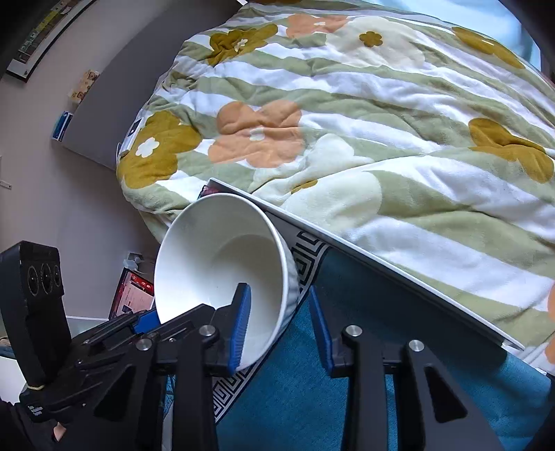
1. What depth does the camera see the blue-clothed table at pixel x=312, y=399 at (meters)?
About 0.121 meters
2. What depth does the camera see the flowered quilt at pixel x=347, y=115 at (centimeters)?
About 36.9 centimeters
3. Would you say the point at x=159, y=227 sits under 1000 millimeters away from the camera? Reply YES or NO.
YES
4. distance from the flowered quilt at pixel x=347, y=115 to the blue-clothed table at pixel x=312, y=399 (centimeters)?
About 45.9 centimeters
